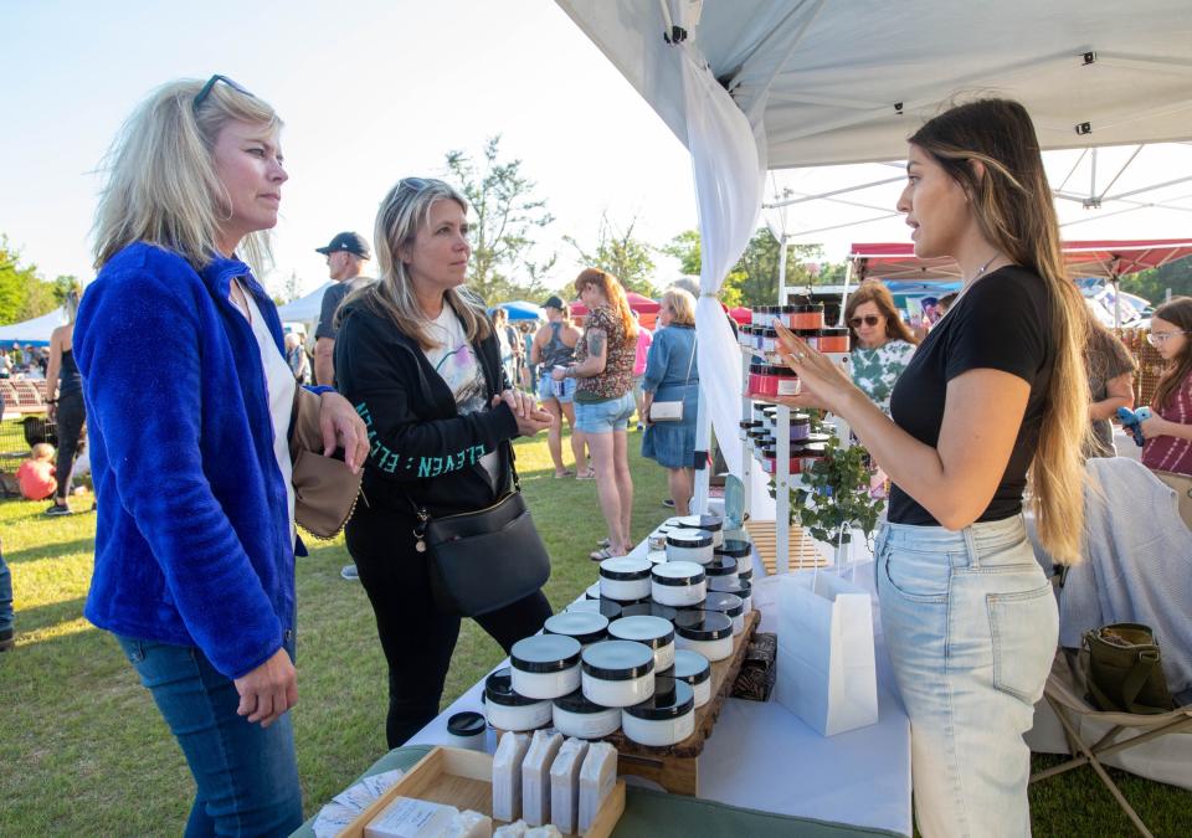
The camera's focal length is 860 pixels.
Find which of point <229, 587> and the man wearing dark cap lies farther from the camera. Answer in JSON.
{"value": "man wearing dark cap"}
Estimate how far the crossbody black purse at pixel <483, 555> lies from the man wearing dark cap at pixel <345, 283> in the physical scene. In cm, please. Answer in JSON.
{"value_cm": 225}
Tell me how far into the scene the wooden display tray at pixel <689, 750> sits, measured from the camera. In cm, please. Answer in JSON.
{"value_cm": 110}
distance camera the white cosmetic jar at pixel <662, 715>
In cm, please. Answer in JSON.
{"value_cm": 109}
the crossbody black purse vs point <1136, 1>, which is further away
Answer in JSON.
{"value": "point <1136, 1>"}
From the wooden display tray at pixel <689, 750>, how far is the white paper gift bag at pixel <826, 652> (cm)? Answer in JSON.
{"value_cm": 29}
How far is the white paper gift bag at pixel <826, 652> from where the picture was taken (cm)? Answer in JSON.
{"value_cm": 127}
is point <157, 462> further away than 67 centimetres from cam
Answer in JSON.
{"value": true}
